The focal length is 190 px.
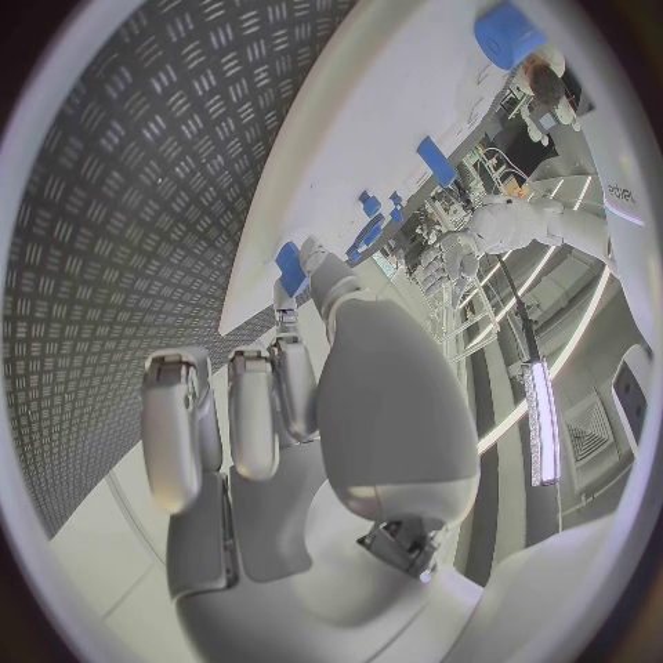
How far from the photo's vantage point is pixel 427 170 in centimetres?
23.1

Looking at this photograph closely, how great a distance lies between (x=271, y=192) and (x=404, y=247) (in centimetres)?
226.1

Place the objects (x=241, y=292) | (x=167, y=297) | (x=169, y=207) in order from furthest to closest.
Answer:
(x=241, y=292), (x=167, y=297), (x=169, y=207)

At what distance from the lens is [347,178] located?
0.09m

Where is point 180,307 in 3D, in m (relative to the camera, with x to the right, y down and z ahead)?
(-0.089, -0.012, 0.093)

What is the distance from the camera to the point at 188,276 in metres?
0.08

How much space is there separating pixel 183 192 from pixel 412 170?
0.819 feet

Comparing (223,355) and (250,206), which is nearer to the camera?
(250,206)

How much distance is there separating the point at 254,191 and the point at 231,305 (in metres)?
0.08

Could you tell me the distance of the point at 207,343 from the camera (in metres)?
0.16

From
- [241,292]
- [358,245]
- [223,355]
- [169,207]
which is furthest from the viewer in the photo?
[358,245]

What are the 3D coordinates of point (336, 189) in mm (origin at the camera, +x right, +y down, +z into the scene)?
(6, -65, 95)

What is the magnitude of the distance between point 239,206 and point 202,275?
1.56 inches

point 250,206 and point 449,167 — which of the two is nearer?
point 250,206

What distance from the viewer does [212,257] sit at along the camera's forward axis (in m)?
0.09

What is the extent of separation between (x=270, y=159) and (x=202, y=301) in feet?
0.28

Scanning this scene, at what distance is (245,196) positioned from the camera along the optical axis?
77mm

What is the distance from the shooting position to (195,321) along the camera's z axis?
0.384 feet

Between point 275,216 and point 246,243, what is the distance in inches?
1.00

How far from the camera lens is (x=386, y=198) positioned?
0.22m

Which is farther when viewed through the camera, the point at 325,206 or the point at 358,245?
the point at 358,245

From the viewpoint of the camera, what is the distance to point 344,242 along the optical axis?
0.25 meters

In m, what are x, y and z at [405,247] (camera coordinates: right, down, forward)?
(0.927, -0.780, 1.986)
